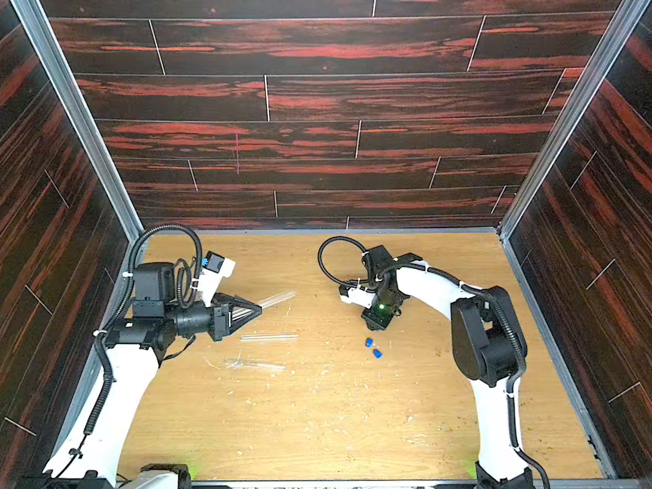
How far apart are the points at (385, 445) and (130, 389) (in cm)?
55.3
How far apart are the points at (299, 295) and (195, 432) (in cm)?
42.3
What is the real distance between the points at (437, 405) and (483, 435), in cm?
23.2
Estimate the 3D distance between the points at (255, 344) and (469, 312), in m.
0.564
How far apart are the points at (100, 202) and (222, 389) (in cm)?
63.4
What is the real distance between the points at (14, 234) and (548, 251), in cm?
125.3
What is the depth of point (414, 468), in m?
0.801
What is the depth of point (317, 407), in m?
0.880
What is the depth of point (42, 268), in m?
0.825
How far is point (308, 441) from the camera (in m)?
0.830
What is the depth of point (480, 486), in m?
0.667
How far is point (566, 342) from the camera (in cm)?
97.8
